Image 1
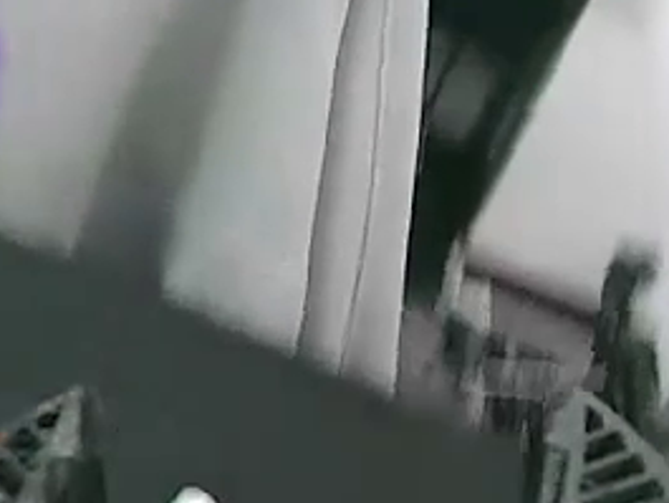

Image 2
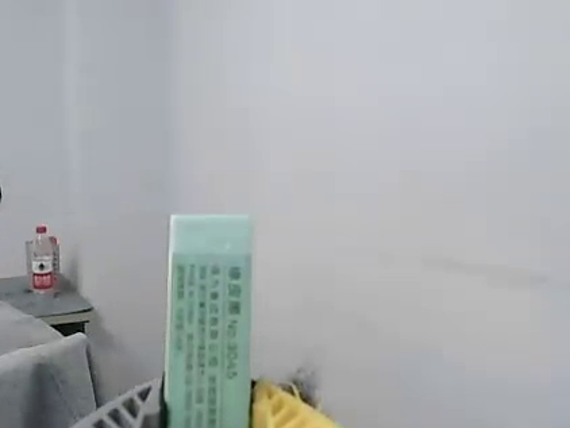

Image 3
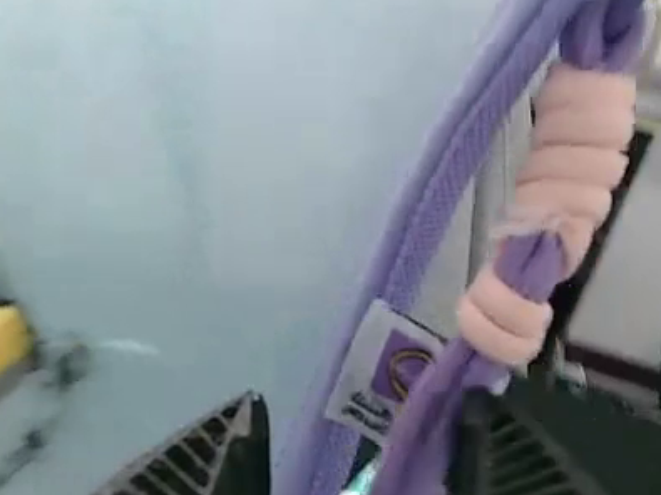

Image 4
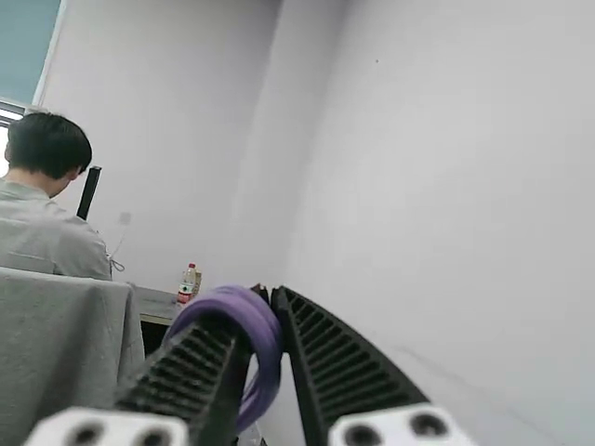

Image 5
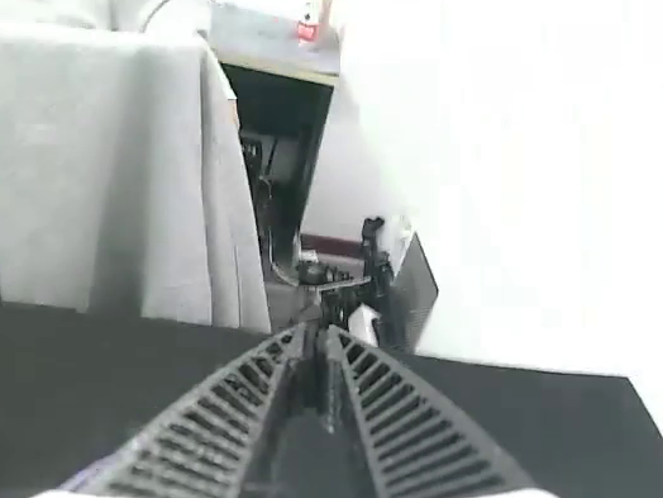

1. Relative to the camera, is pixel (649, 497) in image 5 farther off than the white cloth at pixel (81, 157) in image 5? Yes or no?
No.
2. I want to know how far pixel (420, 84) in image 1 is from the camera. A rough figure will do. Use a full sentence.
From where the picture was taken, pixel (420, 84) in image 1 is about 79 centimeters away.
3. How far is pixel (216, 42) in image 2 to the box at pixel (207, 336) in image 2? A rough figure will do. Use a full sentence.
Going straight from pixel (216, 42) in image 2 to the box at pixel (207, 336) in image 2 covers 166 centimeters.
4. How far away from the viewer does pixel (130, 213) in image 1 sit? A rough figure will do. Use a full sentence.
Looking through the camera, pixel (130, 213) in image 1 is about 83 centimeters away.
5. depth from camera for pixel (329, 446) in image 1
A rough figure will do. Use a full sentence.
In camera coordinates, pixel (329, 446) in image 1 has a depth of 51 centimeters.
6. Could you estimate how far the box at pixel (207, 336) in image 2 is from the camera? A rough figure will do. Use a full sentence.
The distance from the camera to the box at pixel (207, 336) in image 2 is 14 centimeters.
